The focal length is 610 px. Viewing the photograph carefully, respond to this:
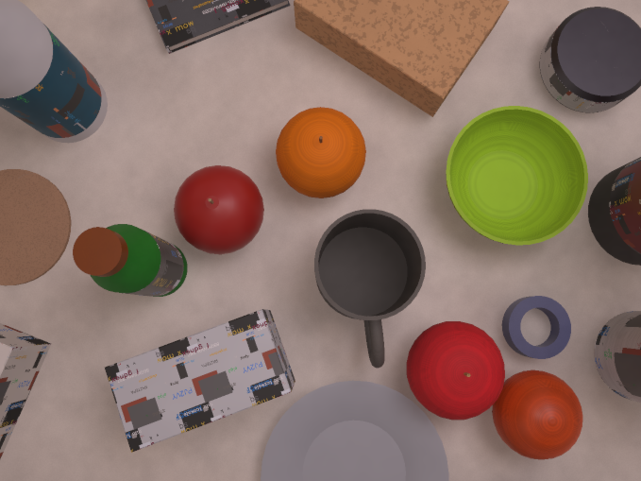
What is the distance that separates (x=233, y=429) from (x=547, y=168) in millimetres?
344

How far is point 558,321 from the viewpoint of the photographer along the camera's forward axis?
49.6 centimetres

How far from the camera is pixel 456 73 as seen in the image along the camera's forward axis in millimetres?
491

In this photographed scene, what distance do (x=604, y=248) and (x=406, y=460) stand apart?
9.68 inches

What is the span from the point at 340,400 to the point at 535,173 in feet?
0.838

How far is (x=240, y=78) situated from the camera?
21.28 inches

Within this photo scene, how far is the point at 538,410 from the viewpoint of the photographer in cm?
44.3

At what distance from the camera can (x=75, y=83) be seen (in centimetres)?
46.9

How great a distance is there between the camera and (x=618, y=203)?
47.1cm

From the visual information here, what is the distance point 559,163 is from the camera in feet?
1.673

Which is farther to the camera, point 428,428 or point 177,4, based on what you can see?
point 177,4

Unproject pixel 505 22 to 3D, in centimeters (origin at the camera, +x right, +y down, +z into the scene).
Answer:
(16.7, -19.7, 54.7)

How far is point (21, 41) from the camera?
397 mm

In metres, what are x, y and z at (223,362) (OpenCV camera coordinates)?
(-0.069, 0.087, 0.436)

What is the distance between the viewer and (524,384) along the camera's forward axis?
1.504 ft

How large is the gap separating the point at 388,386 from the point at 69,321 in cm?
27.4

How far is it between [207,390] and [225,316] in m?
0.092

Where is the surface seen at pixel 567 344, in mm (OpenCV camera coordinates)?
(209, 88, 512)

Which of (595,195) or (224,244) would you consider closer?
(224,244)

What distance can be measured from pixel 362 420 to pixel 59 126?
0.343m

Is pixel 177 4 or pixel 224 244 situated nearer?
pixel 224 244
